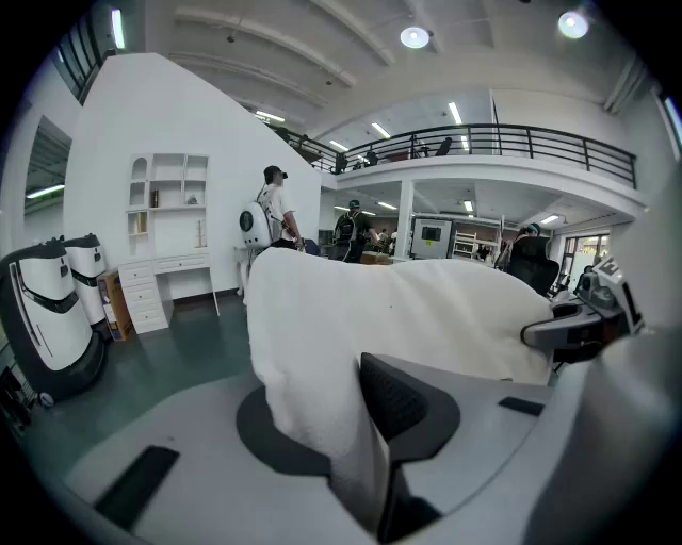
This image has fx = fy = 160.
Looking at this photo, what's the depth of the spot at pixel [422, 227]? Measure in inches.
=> approx. 61.9 in
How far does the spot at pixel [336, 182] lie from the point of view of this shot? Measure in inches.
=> approx. 171.7 in
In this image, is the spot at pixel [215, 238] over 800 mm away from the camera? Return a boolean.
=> true
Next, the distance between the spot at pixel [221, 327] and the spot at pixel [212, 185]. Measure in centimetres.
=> approx. 173.9 cm
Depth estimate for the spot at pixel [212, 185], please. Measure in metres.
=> approx. 1.567 m
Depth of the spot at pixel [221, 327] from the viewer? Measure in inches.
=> approx. 55.2 in
